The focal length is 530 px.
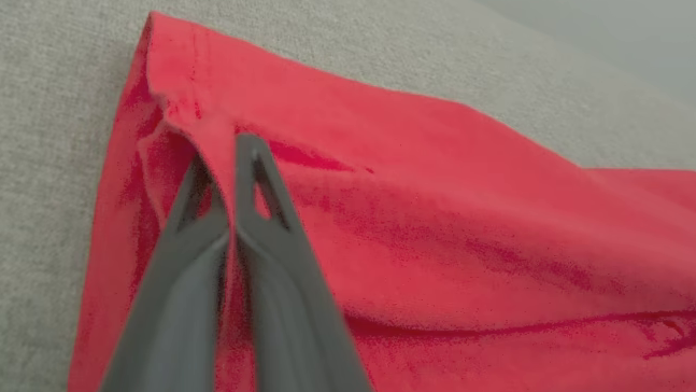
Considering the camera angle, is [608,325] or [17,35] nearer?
[17,35]

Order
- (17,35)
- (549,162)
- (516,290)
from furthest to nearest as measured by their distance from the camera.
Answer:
1. (549,162)
2. (516,290)
3. (17,35)

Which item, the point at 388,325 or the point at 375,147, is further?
the point at 375,147

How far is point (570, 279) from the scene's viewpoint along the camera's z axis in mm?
206

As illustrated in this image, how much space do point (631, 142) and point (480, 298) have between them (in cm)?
23.5

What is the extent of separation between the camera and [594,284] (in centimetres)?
21.2

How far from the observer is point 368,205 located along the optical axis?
0.544 feet

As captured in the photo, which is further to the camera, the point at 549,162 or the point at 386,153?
the point at 549,162

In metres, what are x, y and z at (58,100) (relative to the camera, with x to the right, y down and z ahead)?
(-0.083, -0.027, 0.139)

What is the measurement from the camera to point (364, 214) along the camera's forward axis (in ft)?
0.54

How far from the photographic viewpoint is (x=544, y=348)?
19.1 cm

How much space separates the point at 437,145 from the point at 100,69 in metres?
0.13

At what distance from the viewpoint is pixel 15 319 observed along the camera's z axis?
0.11m

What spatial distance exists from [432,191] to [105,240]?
0.338 feet

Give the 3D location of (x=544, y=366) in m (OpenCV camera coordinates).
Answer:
(0.060, 0.052, 0.186)

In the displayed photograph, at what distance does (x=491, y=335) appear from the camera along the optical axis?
0.18 metres

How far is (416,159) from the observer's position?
20.2 cm

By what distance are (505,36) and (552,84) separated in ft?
0.15

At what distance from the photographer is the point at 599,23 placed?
0.86 metres

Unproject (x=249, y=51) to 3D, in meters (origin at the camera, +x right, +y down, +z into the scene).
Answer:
(-0.034, -0.052, 0.182)

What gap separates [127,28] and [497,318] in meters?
0.15

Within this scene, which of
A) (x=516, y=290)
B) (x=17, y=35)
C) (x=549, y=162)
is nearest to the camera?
(x=17, y=35)

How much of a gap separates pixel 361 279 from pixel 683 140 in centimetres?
36.0
